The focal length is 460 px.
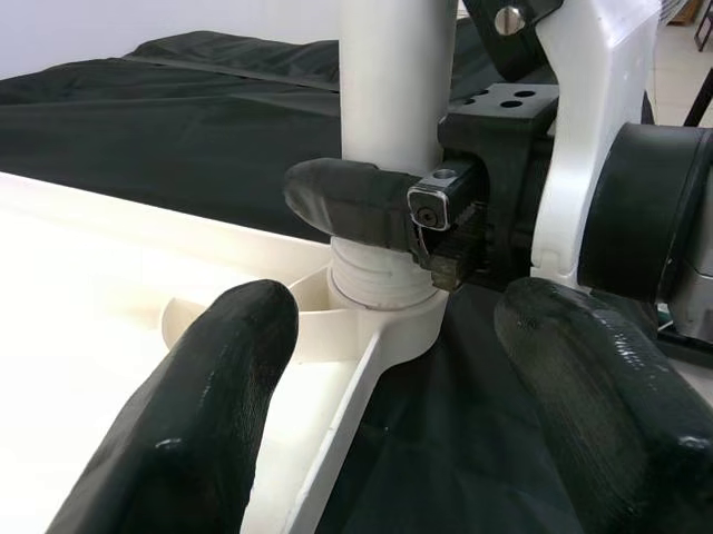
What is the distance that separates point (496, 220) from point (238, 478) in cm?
8.2

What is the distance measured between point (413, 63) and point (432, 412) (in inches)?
5.06

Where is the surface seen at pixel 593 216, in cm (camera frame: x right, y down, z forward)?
(5.3, -1.1, 10.1)

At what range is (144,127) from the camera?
0.35 m

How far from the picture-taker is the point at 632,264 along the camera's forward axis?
0.10m

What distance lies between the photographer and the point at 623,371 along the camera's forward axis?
62 millimetres

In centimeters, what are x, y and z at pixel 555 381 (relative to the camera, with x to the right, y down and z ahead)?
(3.3, 1.9, 7.5)

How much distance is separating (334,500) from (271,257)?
0.10 m

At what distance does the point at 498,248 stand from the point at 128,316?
17.6 centimetres

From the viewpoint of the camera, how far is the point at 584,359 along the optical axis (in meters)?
0.07

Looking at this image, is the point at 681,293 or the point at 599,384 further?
the point at 681,293

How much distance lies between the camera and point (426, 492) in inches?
6.19

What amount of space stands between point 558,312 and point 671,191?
0.04 meters

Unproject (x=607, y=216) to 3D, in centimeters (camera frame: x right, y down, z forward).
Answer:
(5.5, -1.1, 9.9)

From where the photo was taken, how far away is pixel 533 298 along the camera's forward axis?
0.307 ft

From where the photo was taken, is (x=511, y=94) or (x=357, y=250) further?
(x=357, y=250)

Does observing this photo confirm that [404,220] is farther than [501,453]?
No

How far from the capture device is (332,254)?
17.6cm

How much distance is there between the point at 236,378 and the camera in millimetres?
65

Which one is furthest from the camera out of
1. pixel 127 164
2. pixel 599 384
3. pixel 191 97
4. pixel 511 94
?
pixel 191 97

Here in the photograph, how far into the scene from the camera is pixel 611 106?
0.09 meters

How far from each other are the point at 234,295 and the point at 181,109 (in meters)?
0.34

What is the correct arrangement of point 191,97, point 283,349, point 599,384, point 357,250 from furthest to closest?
point 191,97
point 357,250
point 283,349
point 599,384
